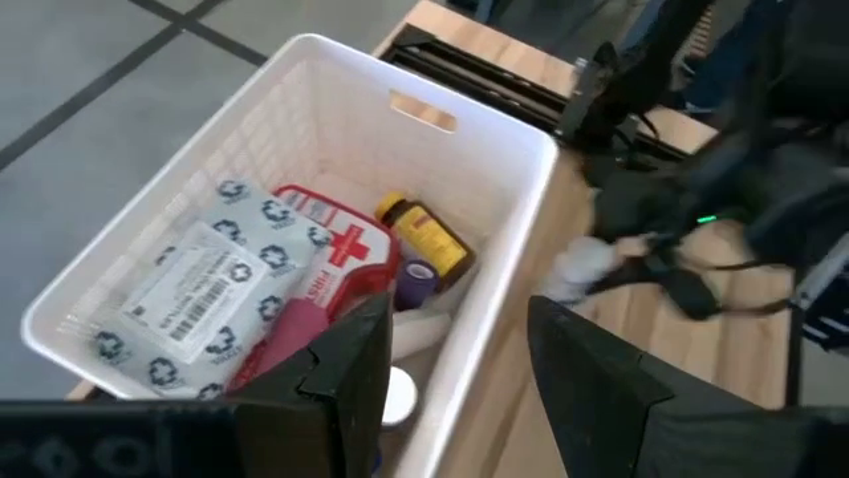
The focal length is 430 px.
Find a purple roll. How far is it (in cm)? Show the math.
Location: (417, 280)
Endpoints: (414, 306), (420, 260)
Apparent size = √((420 - 414)² + (306 - 260)²) = 46 px
Actual size ≈ 5.3 cm
Depth = focal length · actual size / apparent size = 430 · 5.3 / 46 = 49.5 cm
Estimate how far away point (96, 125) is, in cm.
155.3
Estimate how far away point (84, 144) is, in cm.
151.6
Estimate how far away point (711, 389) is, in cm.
6.2
